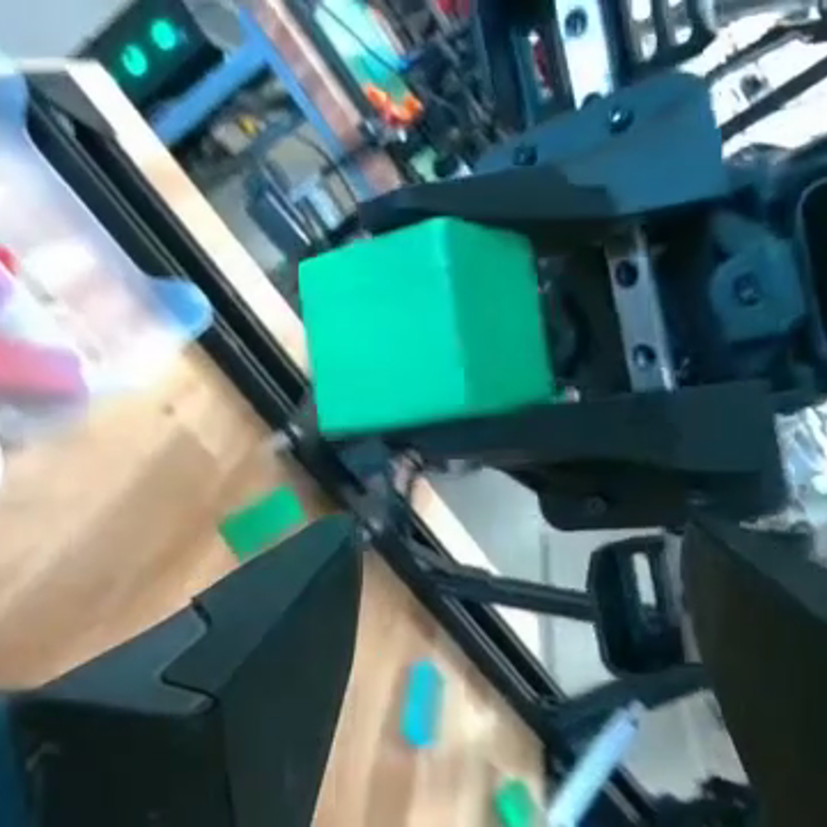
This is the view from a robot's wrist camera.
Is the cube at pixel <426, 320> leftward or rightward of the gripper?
left
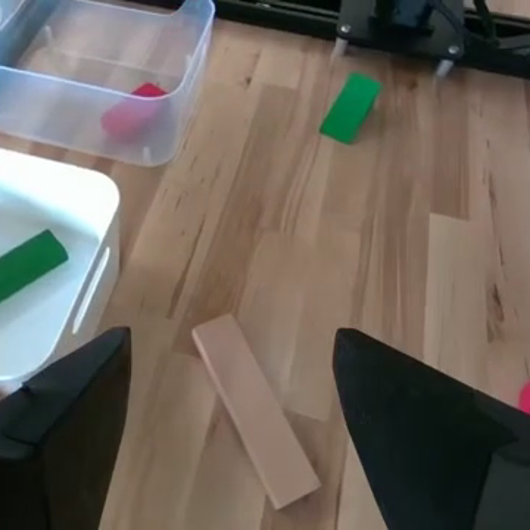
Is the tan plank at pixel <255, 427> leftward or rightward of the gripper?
right
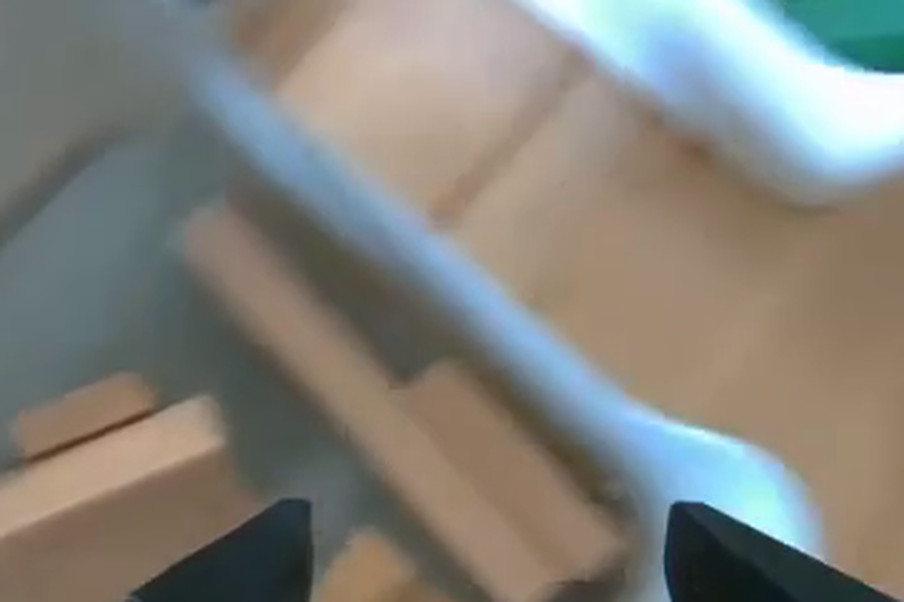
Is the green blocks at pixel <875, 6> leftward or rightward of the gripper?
right
